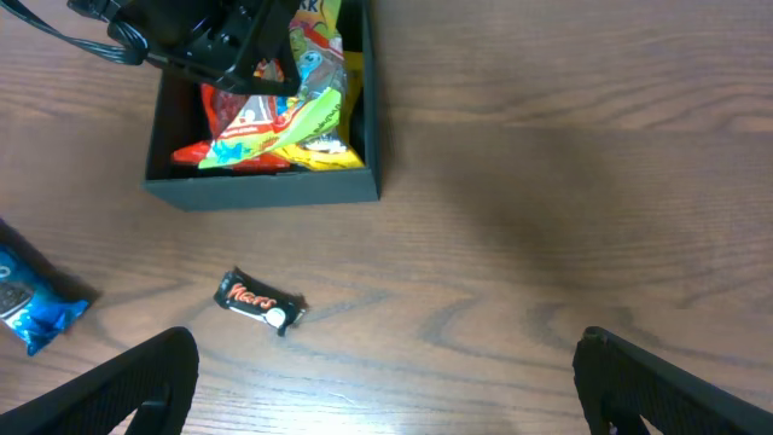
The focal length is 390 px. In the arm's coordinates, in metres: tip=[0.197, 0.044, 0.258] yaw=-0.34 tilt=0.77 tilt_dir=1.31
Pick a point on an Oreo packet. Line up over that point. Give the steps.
Oreo packet: pixel (245, 296)
Spot straight below the gripper: (406, 354)
Gap right in the image ~ -0.144 m
Gap up in the image ~ 0.048 m
Image right, in the arm's axes = (cos(yaw), sin(yaw)) = (cos(-0.34), sin(-0.34)) = (0.943, -0.333)
Image up, in the arm's axes = (-sin(yaw), cos(yaw)) = (0.333, 0.943)
Move = gap right * image right + gap up * image up = -0.144 * (0.943, -0.333) + 0.048 * (0.333, 0.943) = (-0.120, 0.093) m
Goal = tip + move = (0.197, 0.044) + (-0.120, 0.093) = (0.077, 0.137) m
Distance to move = sqrt((-0.120)**2 + 0.093**2) = 0.152 m
Already lined up (within 0.02 m)? 0.152 >= 0.02, so no
